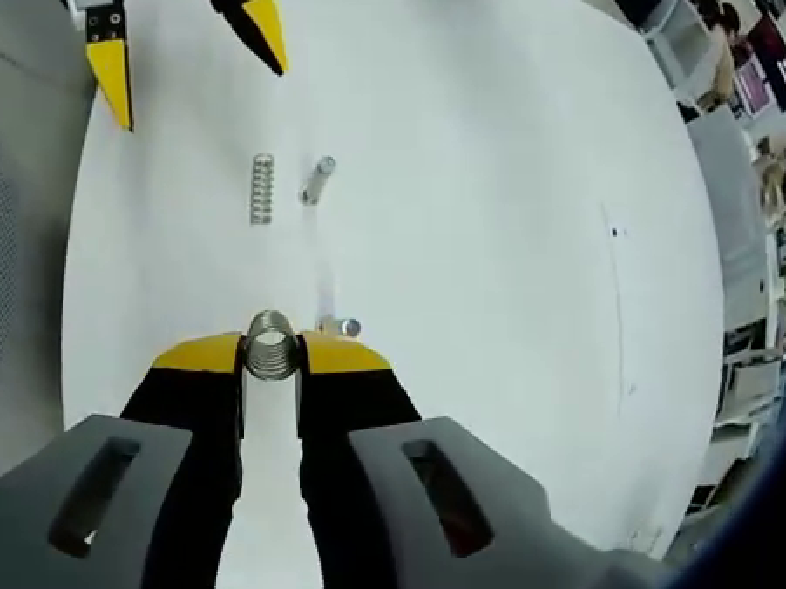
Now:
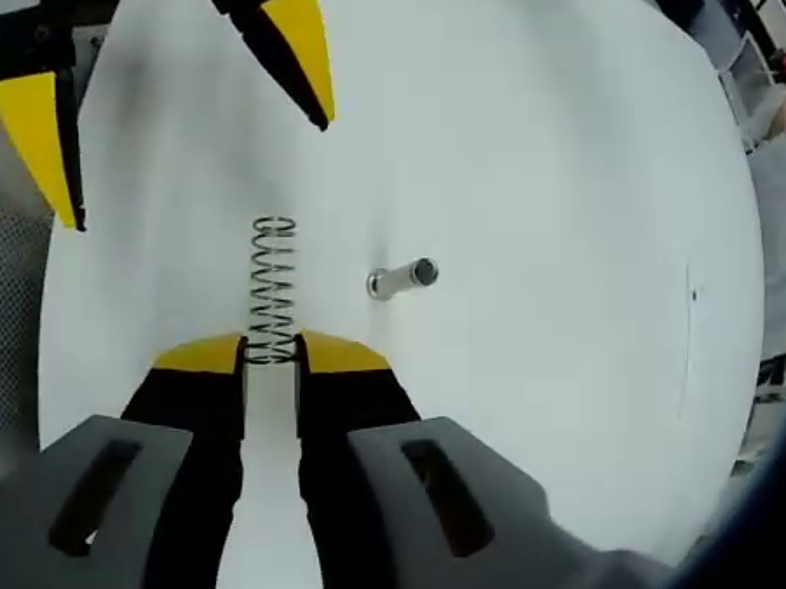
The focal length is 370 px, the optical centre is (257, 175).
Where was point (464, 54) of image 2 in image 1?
[379, 43]
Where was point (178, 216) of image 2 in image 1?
[176, 154]
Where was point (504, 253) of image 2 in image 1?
[410, 175]
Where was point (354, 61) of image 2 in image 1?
[295, 51]
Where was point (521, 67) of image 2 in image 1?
[429, 49]
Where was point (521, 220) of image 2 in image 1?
[424, 154]
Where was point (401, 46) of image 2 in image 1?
[330, 39]
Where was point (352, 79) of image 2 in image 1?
[293, 63]
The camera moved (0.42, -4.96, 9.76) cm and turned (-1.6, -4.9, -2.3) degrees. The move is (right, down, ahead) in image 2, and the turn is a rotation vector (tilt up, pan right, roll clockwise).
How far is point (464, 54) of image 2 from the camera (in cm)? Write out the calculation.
Same point in image 1: (379, 43)
Lens distortion: too large to triangulate
Depth ≈ 24.2 cm
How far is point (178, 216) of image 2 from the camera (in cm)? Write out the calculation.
Same point in image 1: (176, 154)
Lens distortion: small
With the camera's turn undone = (176, 154) rotated by (1.6, 4.9, 2.3) degrees = (210, 141)
Disparity in y = 141 − 216 = -75 px
Pixels from centre = 141 − 175 = -34 px
Depth = (focal length × move down − pixels from centre × move ahead) ÷ disparity = (370 × (-4.96) − (-34) × 9.76) ÷ (-75) = (-1835.2 − (-331.84)) ÷ (-75) = -1503.36 ÷ (-75) = 20.0 cm
